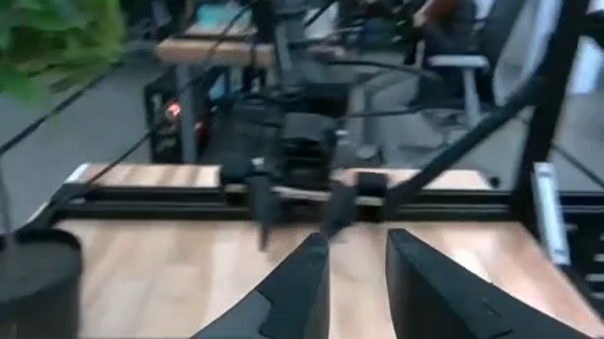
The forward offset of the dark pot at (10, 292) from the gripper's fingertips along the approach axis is 26 centimeters.
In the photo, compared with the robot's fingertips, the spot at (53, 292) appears lower.
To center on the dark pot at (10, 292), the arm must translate left.
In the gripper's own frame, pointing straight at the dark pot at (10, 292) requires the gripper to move down.
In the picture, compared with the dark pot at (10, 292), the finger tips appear higher.
